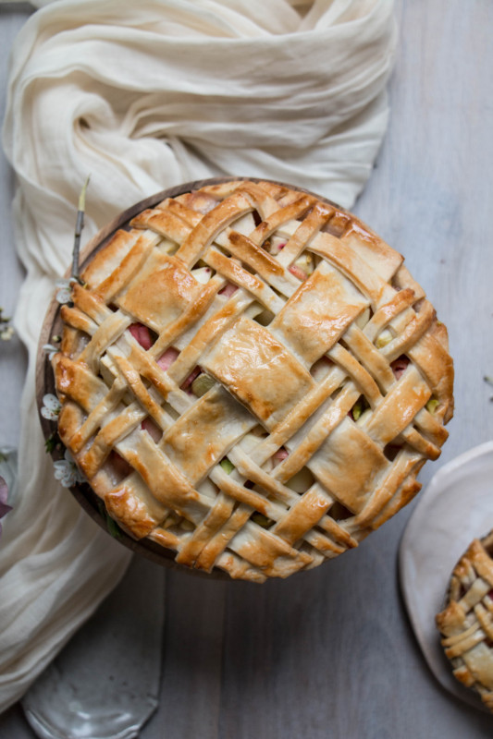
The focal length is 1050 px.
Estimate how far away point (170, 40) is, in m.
0.79
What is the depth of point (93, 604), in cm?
82.1
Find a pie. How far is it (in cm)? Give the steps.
Position in the image: (252, 379)
Opposite edges: (111, 240), (391, 514)
Span in pixels = sqrt((391 - 111)^2 + (514 - 240)^2) = 392 px
True span ≈ 24.0 cm
Depth = focal length * true span / span in pixels = 1050 * 24.0 / 392 = 64.3 cm
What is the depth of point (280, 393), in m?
0.62
